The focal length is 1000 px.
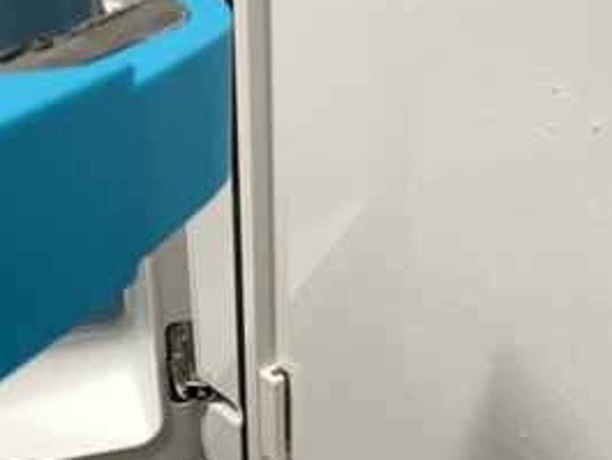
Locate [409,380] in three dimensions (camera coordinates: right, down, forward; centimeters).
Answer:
(2.7, 4.0, 27.0)

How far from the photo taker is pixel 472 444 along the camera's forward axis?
26.0 cm

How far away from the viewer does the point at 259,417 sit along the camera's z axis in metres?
0.324

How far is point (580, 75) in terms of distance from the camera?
0.659ft

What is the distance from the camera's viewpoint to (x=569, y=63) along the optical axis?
0.663 ft

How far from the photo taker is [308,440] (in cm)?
31.7

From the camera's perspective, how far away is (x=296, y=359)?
30.8 cm

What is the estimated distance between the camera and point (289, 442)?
1.067ft

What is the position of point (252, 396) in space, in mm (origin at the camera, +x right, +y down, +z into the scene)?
(-17, 53, 323)

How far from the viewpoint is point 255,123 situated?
0.278 meters

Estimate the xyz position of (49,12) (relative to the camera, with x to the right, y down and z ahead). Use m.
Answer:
(-0.128, -0.109, 0.494)

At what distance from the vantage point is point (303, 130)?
0.885 feet
